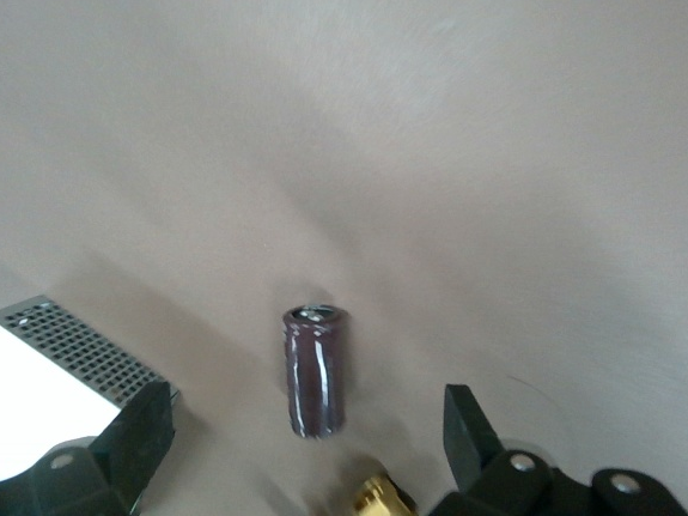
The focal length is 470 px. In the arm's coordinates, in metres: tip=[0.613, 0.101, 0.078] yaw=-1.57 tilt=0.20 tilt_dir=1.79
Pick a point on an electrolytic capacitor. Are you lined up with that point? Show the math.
Electrolytic capacitor: pixel (312, 371)
Where the gripper would land: (343, 338)
Offset right in the image: about -0.014 m
Offset up in the image: about -0.014 m
Image right, in the arm's axes = (cos(yaw), sin(yaw)) = (cos(-1.57), sin(-1.57)) = (0.001, -1.000)
Image up, in the arm's axes = (-sin(yaw), cos(yaw)) = (1.000, 0.001)
Move = offset right * image right + offset up * image up = -0.014 * (0.001, -1.000) + (-0.014) * (1.000, 0.001) = (-0.014, 0.014) m
New position = tip + move = (0.613, 0.101) + (-0.014, 0.014) = (0.599, 0.115) m
Distance to move = sqrt((-0.014)^2 + 0.014^2) = 0.01980 m
Lined up (within 0.02 m)? 0.01980 < 0.02, so yes
